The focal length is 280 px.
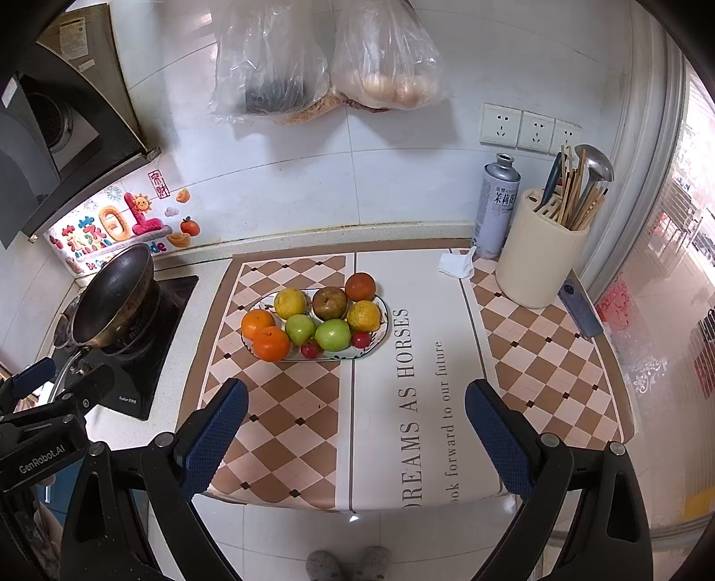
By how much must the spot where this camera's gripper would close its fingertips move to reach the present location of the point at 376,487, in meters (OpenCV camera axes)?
(0.029, 0.232, 0.208)

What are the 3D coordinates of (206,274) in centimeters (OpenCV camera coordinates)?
(-40.3, -7.8, 66.8)

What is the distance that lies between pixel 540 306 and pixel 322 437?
49.3 cm

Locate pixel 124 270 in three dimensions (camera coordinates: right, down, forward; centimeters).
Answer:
(-63.4, -9.2, 55.7)

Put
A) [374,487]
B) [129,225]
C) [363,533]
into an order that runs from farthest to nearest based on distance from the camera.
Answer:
[363,533]
[129,225]
[374,487]

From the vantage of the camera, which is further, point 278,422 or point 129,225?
point 129,225

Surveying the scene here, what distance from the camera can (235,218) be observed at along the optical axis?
617 mm

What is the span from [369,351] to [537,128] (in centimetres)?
57.5

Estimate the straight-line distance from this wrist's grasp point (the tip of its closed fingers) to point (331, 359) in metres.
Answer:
0.330

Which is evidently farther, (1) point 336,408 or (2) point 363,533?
(2) point 363,533

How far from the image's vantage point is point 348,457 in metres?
0.371

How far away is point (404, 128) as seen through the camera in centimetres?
45.2

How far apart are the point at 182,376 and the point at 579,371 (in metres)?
0.801

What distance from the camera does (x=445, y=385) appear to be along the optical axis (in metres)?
0.427

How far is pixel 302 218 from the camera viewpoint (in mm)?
629

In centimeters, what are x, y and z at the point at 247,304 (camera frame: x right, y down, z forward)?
(-24.2, 0.1, 58.5)

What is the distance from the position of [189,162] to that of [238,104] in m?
0.272

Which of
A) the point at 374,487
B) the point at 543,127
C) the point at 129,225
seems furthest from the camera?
the point at 129,225

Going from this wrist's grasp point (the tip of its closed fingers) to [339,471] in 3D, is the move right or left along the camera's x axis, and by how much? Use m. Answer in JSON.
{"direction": "left", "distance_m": 0.026}

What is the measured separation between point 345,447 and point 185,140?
0.672 meters

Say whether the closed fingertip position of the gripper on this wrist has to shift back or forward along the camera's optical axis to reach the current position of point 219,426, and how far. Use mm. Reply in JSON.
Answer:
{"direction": "back", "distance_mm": 44}

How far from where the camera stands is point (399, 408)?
16.30 inches

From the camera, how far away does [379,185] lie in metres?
0.559

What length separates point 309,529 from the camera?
84.6 cm

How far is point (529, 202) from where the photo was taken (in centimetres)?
39.9

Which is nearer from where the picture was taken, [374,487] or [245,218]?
[374,487]

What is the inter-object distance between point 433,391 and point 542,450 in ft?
1.252
